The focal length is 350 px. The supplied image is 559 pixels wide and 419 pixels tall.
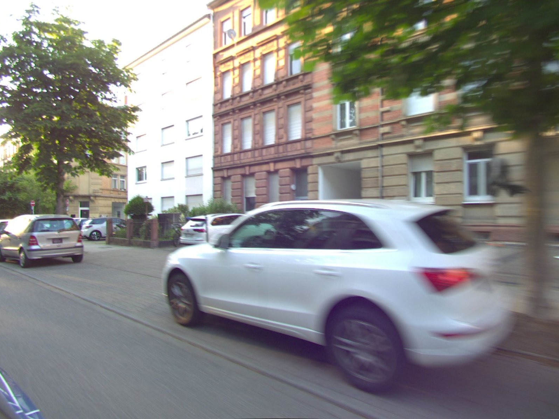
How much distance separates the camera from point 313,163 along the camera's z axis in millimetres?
18153

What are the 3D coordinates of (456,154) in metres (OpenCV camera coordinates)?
(6.87, -2.09, 13.49)

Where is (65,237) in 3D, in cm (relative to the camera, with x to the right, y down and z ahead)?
(-673, 86, 1101)

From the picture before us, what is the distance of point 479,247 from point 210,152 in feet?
73.2

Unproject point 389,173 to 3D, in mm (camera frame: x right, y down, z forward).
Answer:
(4819, -1550, 15303)

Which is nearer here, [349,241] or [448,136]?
[349,241]

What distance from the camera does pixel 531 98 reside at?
11.7 ft

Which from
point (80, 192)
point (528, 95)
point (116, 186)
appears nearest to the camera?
point (528, 95)

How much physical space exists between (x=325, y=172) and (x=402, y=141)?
484cm

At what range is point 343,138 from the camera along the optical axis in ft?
55.5

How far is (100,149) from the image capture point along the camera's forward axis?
16611mm

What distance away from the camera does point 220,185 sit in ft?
76.5

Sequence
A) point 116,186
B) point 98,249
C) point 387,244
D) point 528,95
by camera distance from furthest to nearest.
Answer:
1. point 116,186
2. point 98,249
3. point 528,95
4. point 387,244

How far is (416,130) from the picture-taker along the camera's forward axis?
14.6m

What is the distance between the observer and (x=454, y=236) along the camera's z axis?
2.90 m

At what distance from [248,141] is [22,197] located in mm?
30295

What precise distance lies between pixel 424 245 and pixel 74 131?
17864 millimetres

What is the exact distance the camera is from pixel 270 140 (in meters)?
20.5

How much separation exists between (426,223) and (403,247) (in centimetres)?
31

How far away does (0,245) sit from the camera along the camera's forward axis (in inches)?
469

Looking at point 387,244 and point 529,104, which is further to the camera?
point 529,104

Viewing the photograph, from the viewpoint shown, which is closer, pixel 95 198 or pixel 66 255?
pixel 66 255

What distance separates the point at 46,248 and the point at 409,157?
13.8 meters
